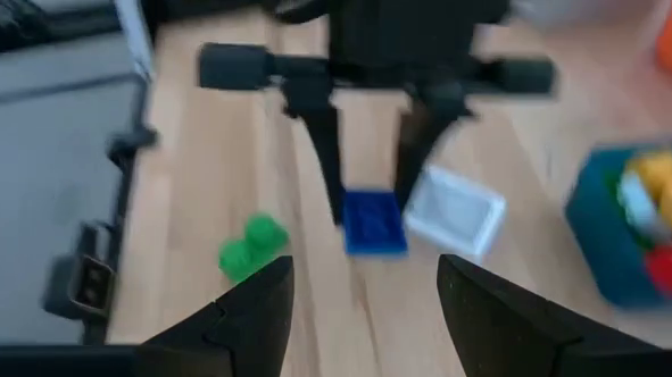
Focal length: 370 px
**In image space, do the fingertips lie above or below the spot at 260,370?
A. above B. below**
A.

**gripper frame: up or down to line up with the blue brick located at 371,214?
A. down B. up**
A.

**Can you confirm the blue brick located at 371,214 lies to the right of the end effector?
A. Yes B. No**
A.

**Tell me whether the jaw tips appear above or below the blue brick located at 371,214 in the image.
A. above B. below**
B.

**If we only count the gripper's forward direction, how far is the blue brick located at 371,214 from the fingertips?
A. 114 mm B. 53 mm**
A.

